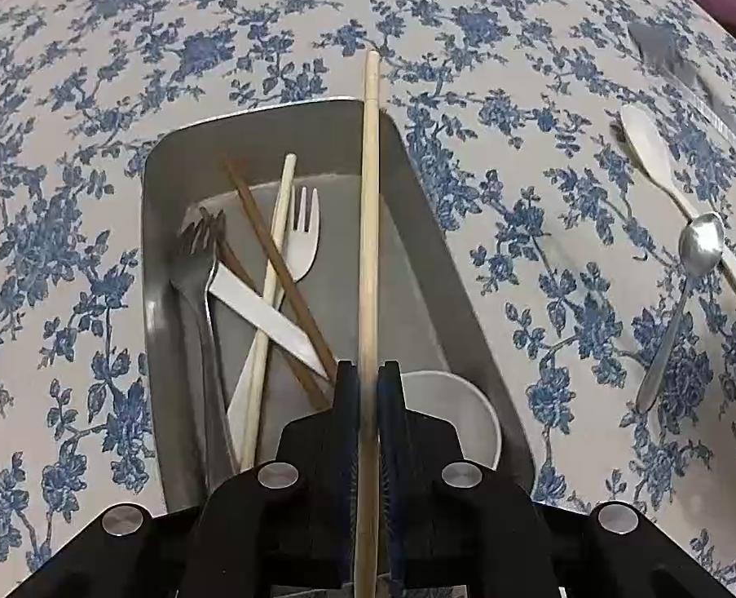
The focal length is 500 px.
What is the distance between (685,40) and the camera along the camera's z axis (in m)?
0.40

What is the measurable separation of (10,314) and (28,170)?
11.3 cm

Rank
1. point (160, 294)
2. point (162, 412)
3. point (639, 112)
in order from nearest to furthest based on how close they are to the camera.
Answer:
1. point (162, 412)
2. point (160, 294)
3. point (639, 112)

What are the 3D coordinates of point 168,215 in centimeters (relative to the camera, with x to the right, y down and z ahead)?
(-10.0, -4.0, 23.5)

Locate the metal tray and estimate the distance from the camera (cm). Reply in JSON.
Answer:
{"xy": [174, 186], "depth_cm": 23.9}

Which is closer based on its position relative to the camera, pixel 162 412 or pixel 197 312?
pixel 162 412

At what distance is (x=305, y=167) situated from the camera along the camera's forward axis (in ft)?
0.88

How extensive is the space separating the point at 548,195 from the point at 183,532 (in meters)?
0.27

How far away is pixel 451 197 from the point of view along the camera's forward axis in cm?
27.9

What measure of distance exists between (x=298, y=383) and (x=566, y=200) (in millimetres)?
189

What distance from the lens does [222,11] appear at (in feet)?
1.23

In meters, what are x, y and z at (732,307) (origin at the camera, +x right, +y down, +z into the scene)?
(0.223, 0.010, 0.248)

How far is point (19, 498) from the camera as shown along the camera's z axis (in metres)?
0.18

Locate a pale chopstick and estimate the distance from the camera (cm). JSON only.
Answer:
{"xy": [370, 221], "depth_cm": 15.0}

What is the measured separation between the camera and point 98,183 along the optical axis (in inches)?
10.86

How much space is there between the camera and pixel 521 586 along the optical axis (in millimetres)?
57

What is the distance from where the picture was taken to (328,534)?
73 mm

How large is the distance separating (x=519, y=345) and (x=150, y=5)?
43.8 centimetres

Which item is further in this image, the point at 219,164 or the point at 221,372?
the point at 219,164
